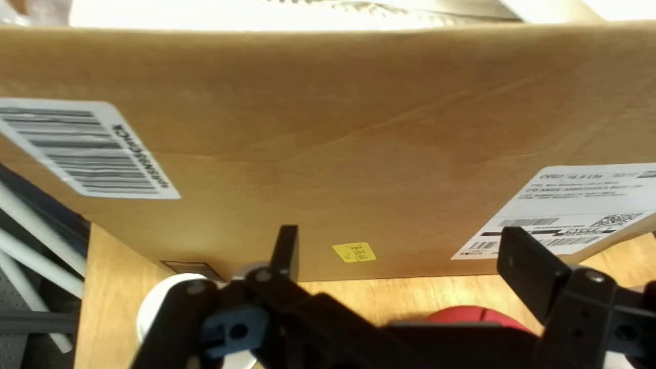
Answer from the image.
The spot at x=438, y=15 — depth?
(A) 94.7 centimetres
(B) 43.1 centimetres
(B)
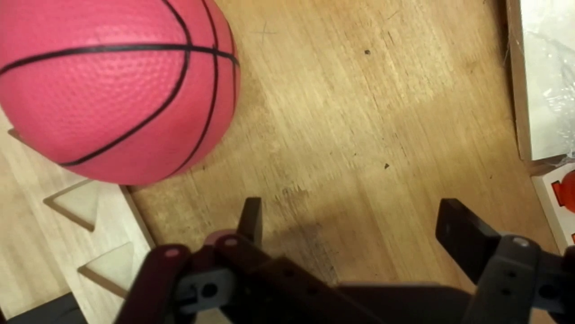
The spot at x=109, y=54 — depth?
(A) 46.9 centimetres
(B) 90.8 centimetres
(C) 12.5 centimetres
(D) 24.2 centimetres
(C)
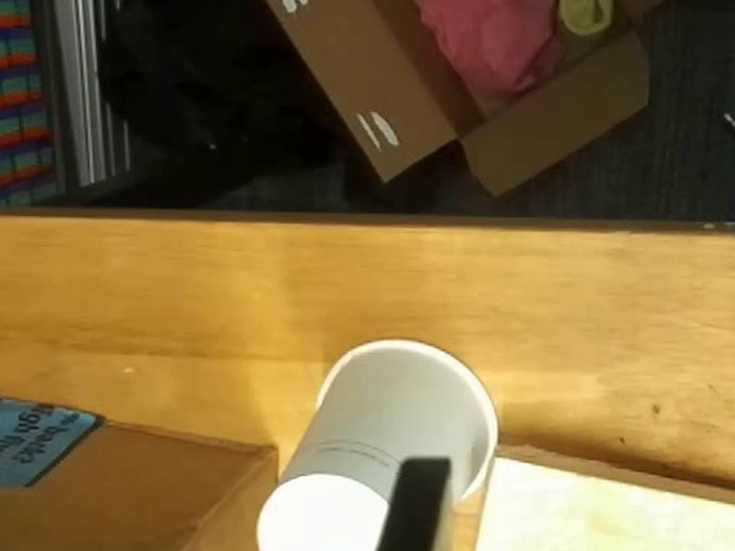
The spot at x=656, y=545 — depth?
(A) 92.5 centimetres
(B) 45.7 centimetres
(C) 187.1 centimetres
(B)
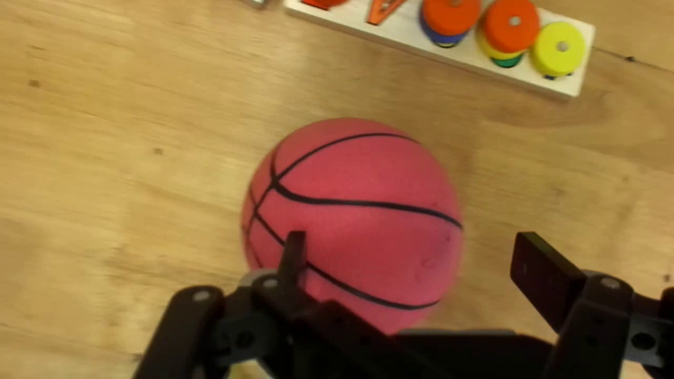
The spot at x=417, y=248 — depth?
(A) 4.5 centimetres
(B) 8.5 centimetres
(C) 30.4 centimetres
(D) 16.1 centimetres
(D)
